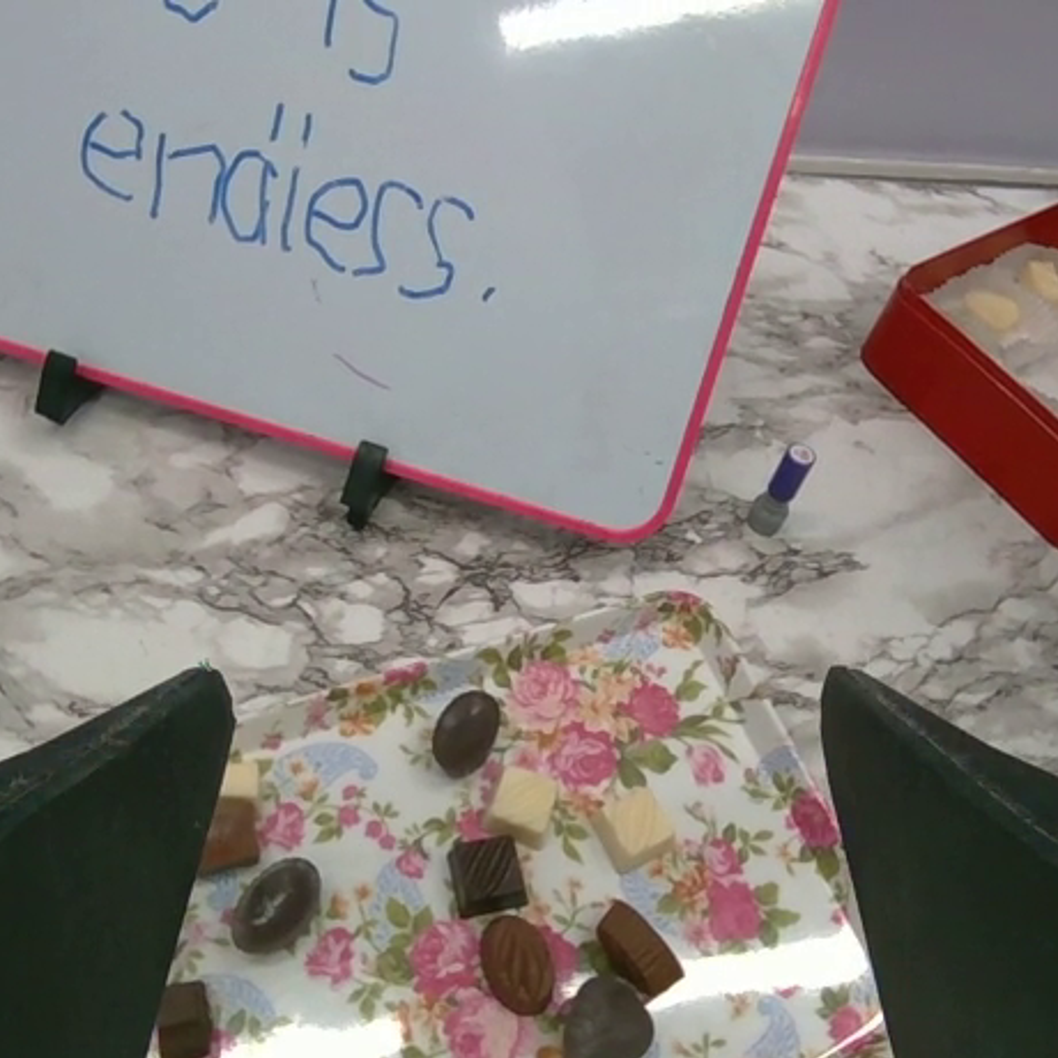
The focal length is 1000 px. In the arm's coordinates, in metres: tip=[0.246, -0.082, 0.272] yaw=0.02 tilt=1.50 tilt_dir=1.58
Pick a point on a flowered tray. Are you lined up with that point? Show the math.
Flowered tray: at (362, 1017)
Where the gripper would land if it went straight down: (432, 1032)
Gap right in the image ≈ -0.026 m
Gap up in the image ≈ 0.005 m
Image right, in the arm's axes = (cos(yaw), sin(yaw)) = (cos(0.02), sin(0.02)) = (1.000, 0.020)
Image up, in the arm's axes = (-sin(yaw), cos(yaw)) = (-0.020, 1.000)
Move = gap right * image right + gap up * image up = -0.026 * (1.000, 0.020) + 0.005 * (-0.020, 1.000) = (-0.026, 0.004) m
New position = tip + move = (0.246, -0.082) + (-0.026, 0.004) = (0.220, -0.078) m
Length of the move = sqrt((-0.026)^2 + 0.004^2) = 0.026 m
Lined up (within 0.02 m)? 0.026 >= 0.02, so no
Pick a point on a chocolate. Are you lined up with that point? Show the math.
Chocolate: at (272, 914)
Where the gripper would land if it went straight down: (432, 1032)
Gap right in the image ≈ -0.060 m
Gap up in the image ≈ 0.034 m
Image right, in the arm's axes = (cos(yaw), sin(yaw)) = (cos(0.02), sin(0.02)) = (1.000, 0.020)
Image up, in the arm's axes = (-sin(yaw), cos(yaw)) = (-0.020, 1.000)
Move = gap right * image right + gap up * image up = -0.060 * (1.000, 0.020) + 0.034 * (-0.020, 1.000) = (-0.061, 0.033) m
New position = tip + move = (0.246, -0.082) + (-0.061, 0.033) = (0.185, -0.049) m
Length of the move = sqrt((-0.061)^2 + 0.033^2) = 0.069 m
Lined up (within 0.02 m)? 0.069 >= 0.02, so no
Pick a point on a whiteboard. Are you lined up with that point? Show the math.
Whiteboard: at (362, 219)
Where the gripper would land if it went straight down: (432, 1032)
Gap right in the image ≈ -0.060 m
Gap up in the image ≈ 0.309 m
Image right, in the arm's axes = (cos(yaw), sin(yaw)) = (cos(0.02), sin(0.02)) = (1.000, 0.020)
Image up, in the arm's axes = (-sin(yaw), cos(yaw)) = (-0.020, 1.000)
Move = gap right * image right + gap up * image up = -0.060 * (1.000, 0.020) + 0.309 * (-0.020, 1.000) = (-0.066, 0.308) m
New position = tip + move = (0.246, -0.082) + (-0.066, 0.308) = (0.180, 0.226) m
Length of the move = sqrt((-0.066)^2 + 0.308^2) = 0.315 m
Lined up (within 0.02 m)? 0.315 >= 0.02, so no
